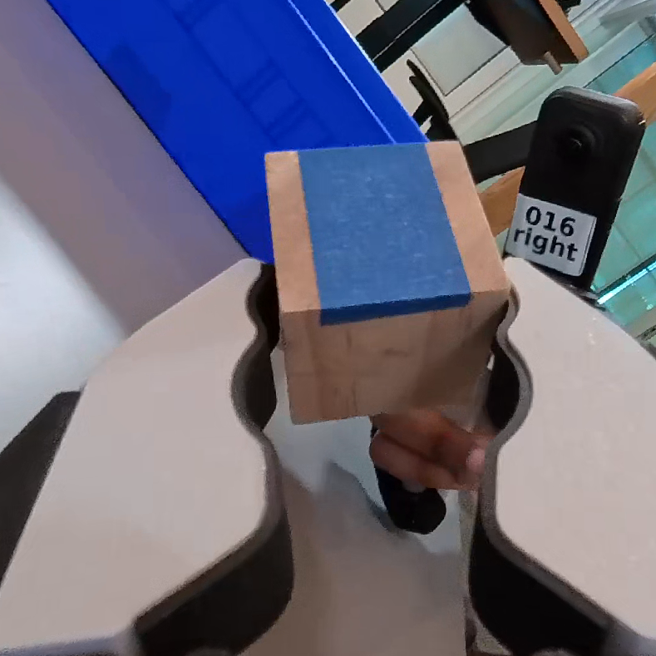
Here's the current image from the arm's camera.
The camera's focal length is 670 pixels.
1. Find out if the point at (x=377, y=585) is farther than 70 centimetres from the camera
No
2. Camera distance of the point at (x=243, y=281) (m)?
Maybe 0.118 metres.
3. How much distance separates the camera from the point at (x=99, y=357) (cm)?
Looks like 22.6 centimetres.
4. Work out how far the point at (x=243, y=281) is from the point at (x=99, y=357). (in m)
It's about 0.124 metres.
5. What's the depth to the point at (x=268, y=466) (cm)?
The point at (x=268, y=466) sits about 8.2 centimetres away.
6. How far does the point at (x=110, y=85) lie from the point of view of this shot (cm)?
That's 36.5 centimetres.
